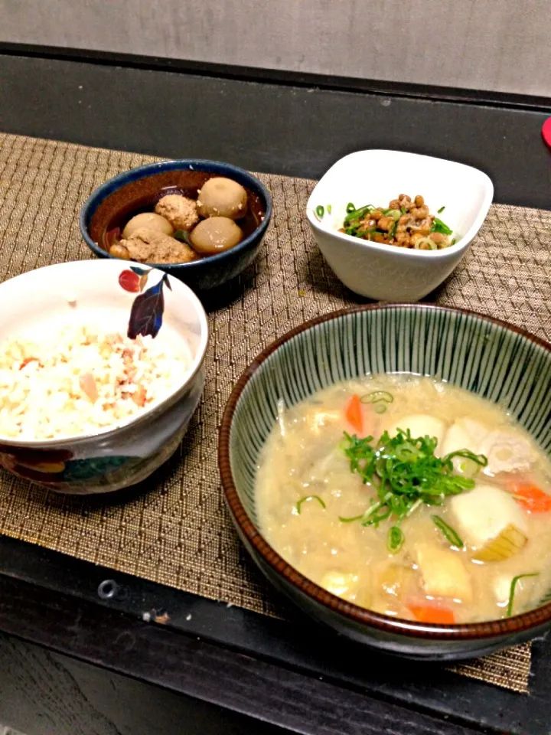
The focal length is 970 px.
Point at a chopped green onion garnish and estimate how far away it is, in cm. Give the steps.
Position in the image: (405, 475)
Endpoints: (348, 458), (471, 489)
Size in pixels = sqrt((471 - 348)^2 + (489 - 458)^2) = 127 px
Physical size ≈ 6.0 cm
Distance = focal length * physical size / size in pixels = 970 * 6.0 / 127 = 45.8 cm
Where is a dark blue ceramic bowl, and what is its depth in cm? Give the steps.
Position in the image: (183, 178)
Endpoints: (88, 198), (265, 230)
Size in pixels = sqrt((265 - 88)^2 + (230 - 198)^2) = 180 px
Physical size ≈ 11.1 cm
Distance = focal length * physical size / size in pixels = 970 * 11.1 / 180 = 59.8 cm
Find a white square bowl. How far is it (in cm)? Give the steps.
Position in the image: (379, 191)
Endpoints: (317, 243), (492, 190)
Size in pixels = sqrt((492 - 317)^2 + (243 - 190)^2) = 183 px
Physical size ≈ 11.1 cm
Distance = focal length * physical size / size in pixels = 970 * 11.1 / 183 = 58.8 cm
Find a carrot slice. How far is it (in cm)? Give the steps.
Position in the image: (432, 614)
Endpoints: (409, 609), (454, 619)
Size in pixels = sqrt((454 - 409)^2 + (619 - 609)^2) = 46 px
Physical size ≈ 2.0 cm
Distance = focal length * physical size / size in pixels = 970 * 2.0 / 46 = 42.2 cm
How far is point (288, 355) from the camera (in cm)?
47.9
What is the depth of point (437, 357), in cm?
50.6
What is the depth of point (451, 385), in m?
0.509
